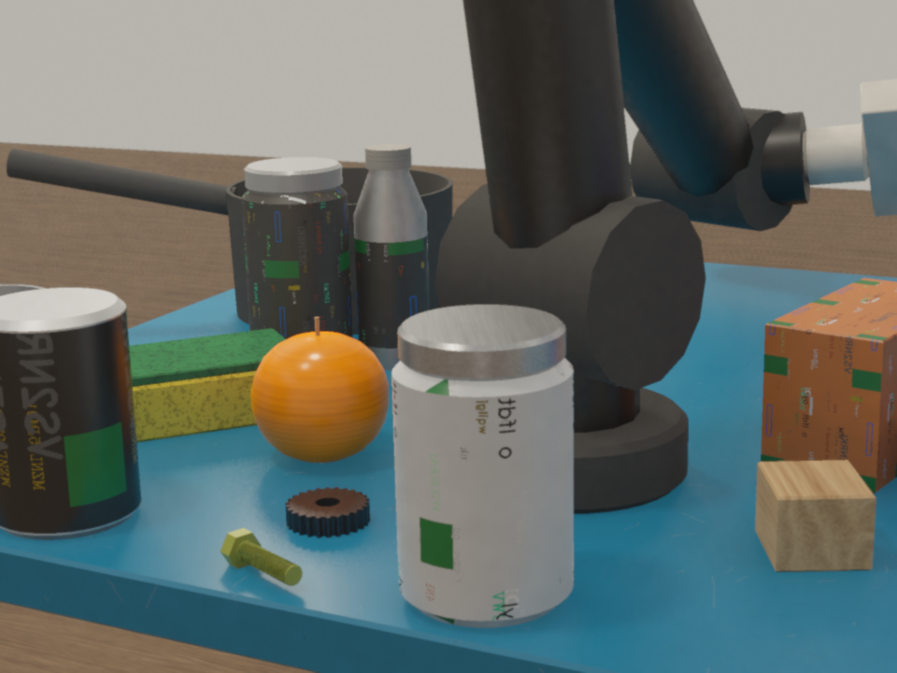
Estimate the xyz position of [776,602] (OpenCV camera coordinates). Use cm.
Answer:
(14.1, 11.4, 66.2)

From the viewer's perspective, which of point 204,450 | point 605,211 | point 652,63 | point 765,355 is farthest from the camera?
point 652,63

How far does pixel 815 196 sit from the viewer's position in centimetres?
513.5

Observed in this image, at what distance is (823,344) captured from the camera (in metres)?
0.780

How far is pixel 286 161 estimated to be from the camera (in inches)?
39.49

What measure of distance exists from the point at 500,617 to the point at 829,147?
669 mm

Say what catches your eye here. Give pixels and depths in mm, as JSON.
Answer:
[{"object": "can", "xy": [65, 414], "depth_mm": 729}, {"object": "jar", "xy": [297, 246], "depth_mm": 970}]

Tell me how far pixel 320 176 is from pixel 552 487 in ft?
1.282

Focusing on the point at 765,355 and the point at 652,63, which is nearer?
the point at 765,355

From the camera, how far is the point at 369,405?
0.821 meters

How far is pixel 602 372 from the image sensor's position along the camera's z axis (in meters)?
0.744

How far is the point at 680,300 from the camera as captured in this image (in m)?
0.777

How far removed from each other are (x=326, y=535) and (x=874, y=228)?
4.106 metres

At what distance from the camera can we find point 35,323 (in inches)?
28.25

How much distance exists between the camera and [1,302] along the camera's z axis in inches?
29.71

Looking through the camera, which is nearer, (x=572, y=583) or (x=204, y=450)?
(x=572, y=583)

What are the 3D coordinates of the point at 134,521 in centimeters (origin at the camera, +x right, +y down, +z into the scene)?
(-15.7, 9.2, 76.9)

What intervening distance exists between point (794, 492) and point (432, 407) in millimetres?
179
